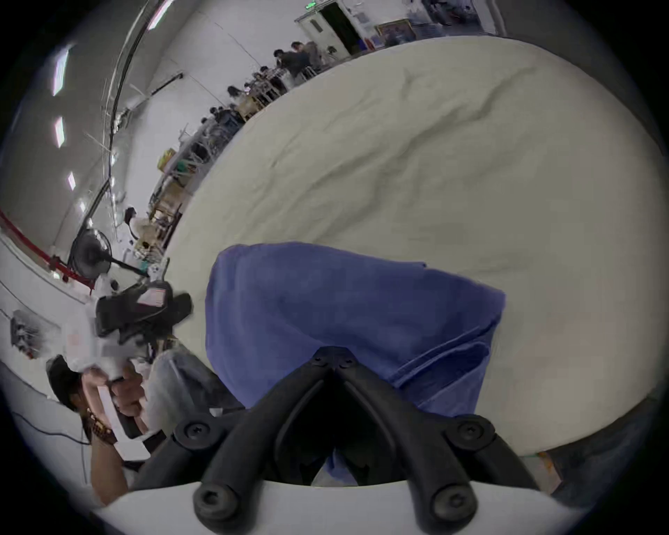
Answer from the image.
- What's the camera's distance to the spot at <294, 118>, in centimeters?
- 47.1 centimeters
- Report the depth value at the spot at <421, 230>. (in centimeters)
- 15.1 centimeters
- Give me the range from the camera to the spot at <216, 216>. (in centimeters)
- 43.0 centimeters
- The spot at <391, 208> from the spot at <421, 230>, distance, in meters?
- 0.039 meters
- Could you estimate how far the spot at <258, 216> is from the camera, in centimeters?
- 30.0 centimeters
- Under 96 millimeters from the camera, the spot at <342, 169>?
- nope
